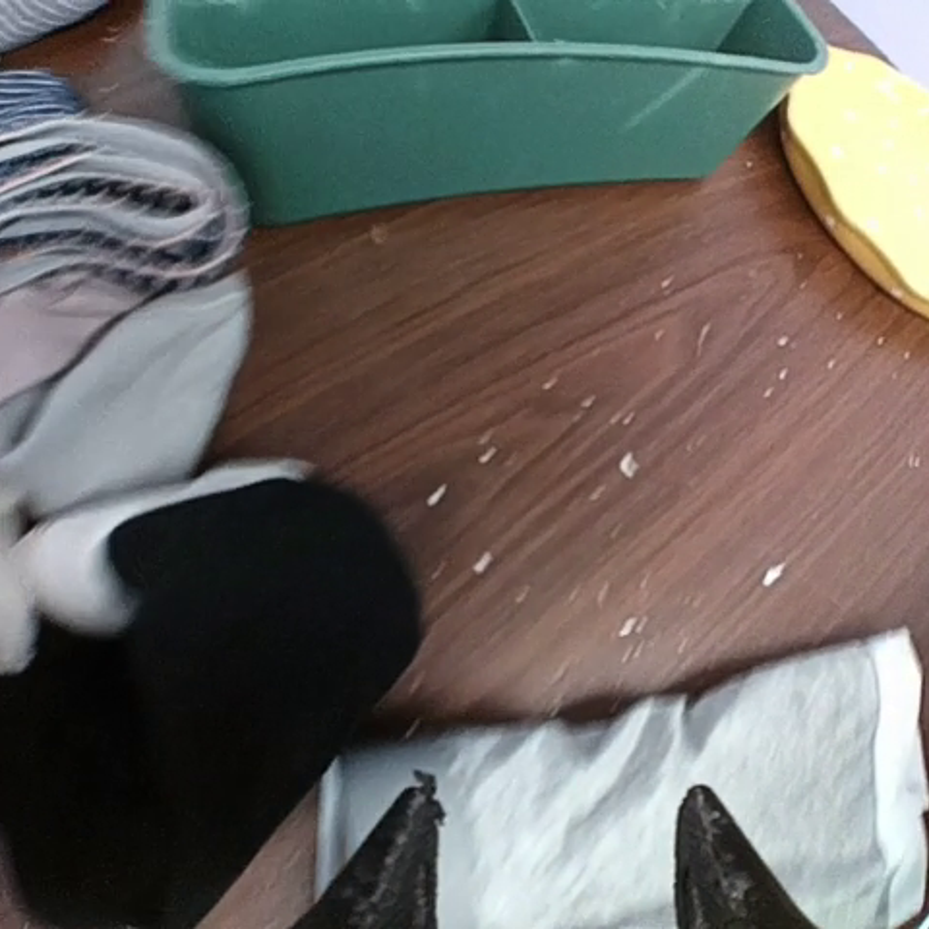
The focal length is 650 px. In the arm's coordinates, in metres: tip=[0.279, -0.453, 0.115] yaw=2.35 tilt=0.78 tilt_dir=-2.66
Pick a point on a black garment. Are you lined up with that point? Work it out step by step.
Black garment: pixel (140, 759)
Going straight down, the gripper lands at: (473, 755)
Offset right in the image ≈ -0.091 m
Offset up in the image ≈ -0.006 m
Image right, in the arm's axes = (cos(yaw), sin(yaw)) = (cos(2.35), sin(2.35)) = (-0.703, 0.711)
Image up, in the arm's axes = (-sin(yaw), cos(yaw)) = (-0.711, -0.703)
Move = offset right × image right + offset up × image up = -0.091 × (-0.703, 0.711) + (-0.006) × (-0.711, -0.703) = (0.068, -0.060) m
New position = tip + move = (0.279, -0.453) + (0.068, -0.060) = (0.347, -0.513) m
Distance to move = √(0.068² + (-0.060)²) = 0.091 m
Lined up (within 0.02 m)? 0.091 ≥ 0.02, so no
